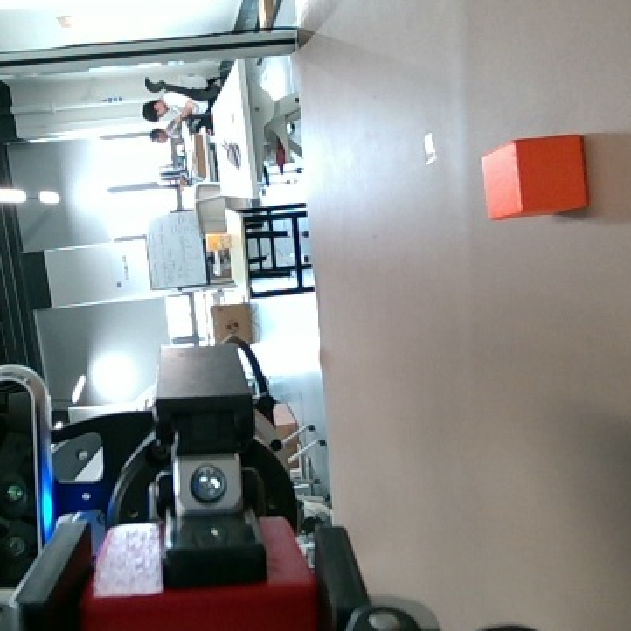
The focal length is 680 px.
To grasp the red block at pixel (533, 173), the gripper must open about 0.07m.
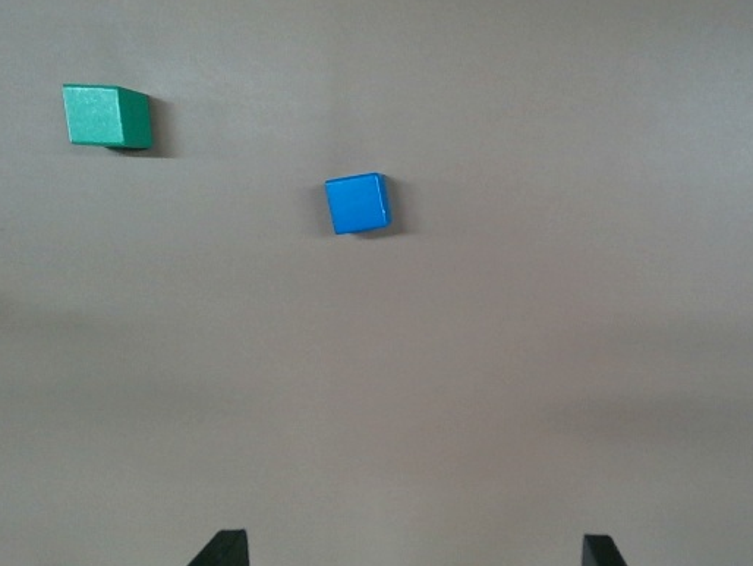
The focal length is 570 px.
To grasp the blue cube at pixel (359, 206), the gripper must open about 0.05m.
